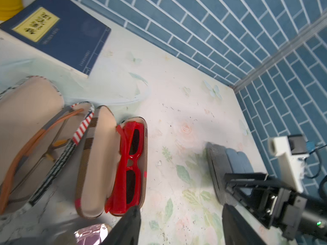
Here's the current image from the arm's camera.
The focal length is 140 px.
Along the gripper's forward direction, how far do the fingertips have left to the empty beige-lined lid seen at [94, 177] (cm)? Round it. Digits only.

8

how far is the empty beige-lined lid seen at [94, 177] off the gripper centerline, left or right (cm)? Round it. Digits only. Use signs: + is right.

-12

